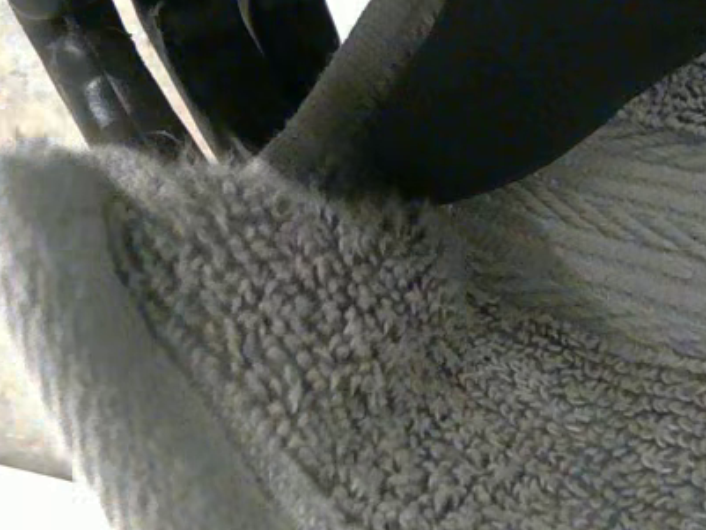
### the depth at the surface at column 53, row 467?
23.1 inches.

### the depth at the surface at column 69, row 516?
21.0 inches.

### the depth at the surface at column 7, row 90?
19.3 inches.

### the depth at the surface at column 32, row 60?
19.3 inches.

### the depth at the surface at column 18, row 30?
19.0 inches.

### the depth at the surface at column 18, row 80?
19.3 inches.

